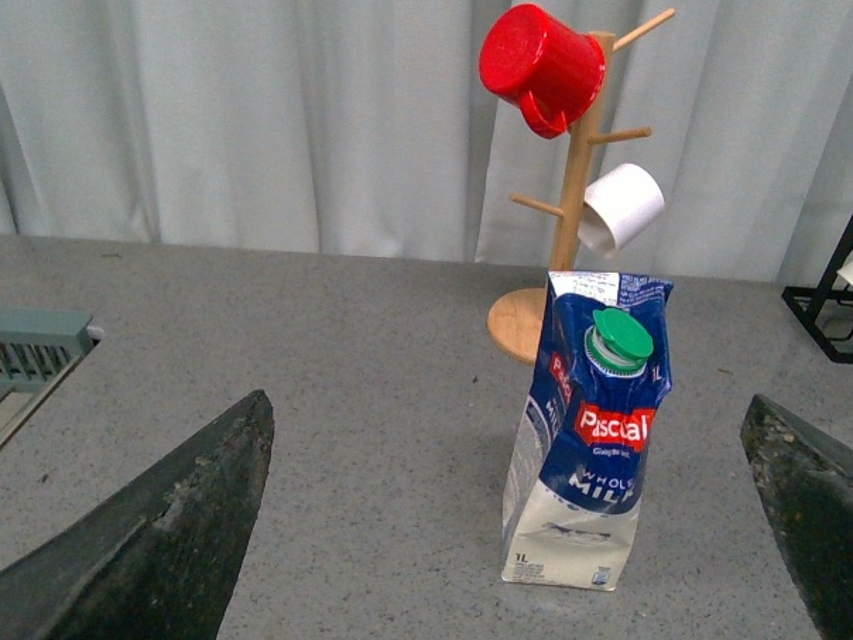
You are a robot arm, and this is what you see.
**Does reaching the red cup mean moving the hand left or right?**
Right

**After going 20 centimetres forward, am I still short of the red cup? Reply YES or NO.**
YES

